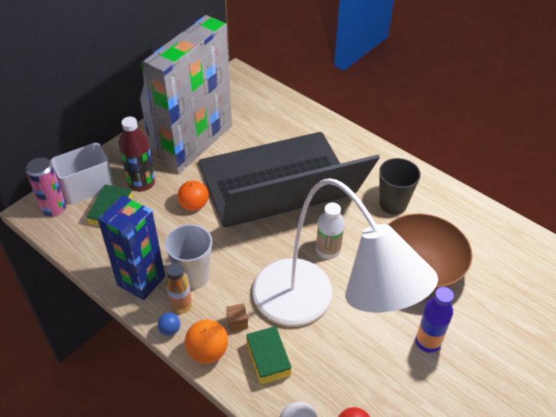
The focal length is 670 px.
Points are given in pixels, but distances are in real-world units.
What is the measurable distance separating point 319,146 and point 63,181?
22.97 inches

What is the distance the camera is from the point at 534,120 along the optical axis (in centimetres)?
274.0

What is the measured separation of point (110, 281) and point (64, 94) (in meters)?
0.444

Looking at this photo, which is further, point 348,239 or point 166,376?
point 166,376

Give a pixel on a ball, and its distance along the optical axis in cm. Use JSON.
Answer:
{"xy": [169, 324], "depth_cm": 123.4}

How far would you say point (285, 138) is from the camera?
63.91 inches

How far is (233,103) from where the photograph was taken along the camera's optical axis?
5.598 feet

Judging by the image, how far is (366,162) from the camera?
4.350 feet

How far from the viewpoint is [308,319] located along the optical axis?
4.171ft

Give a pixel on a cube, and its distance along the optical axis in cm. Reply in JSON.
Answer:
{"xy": [237, 317], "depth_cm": 125.0}

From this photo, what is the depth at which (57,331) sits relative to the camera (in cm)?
190.7

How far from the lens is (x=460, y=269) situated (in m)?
1.331

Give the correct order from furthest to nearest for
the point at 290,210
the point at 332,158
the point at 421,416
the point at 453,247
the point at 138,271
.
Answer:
the point at 332,158 > the point at 290,210 > the point at 453,247 > the point at 138,271 > the point at 421,416

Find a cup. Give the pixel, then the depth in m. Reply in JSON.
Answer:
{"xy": [189, 248], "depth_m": 1.336}

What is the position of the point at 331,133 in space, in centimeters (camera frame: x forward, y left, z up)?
(163.8, -13.1, 18.4)

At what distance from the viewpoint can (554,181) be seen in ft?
8.255

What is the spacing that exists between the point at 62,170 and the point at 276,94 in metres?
0.575

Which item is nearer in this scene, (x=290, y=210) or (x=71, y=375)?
(x=290, y=210)

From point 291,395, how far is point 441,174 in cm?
65.0

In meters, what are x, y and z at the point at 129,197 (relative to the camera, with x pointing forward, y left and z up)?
(1.472, 0.325, 0.025)

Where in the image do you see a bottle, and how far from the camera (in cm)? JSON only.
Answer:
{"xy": [330, 232], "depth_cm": 132.0}
